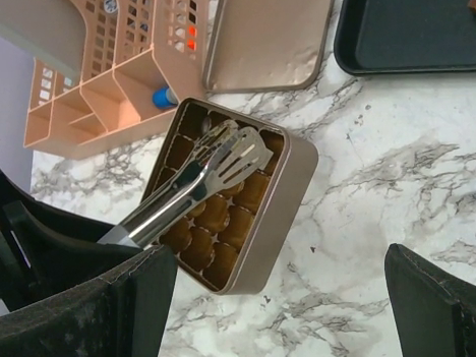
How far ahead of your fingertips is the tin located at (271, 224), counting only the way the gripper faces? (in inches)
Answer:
6.6 in.
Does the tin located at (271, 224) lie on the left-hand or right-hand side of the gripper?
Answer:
Left.
